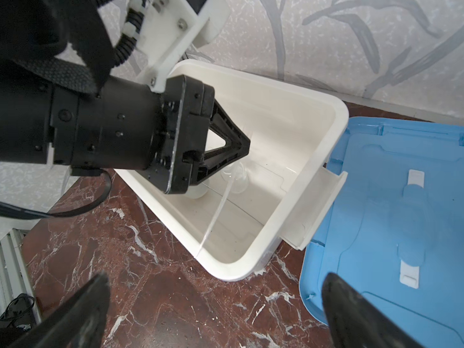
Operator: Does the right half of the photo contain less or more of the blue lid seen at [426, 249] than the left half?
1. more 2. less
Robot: 1. more
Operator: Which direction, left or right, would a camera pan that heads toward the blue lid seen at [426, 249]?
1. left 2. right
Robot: 2. right
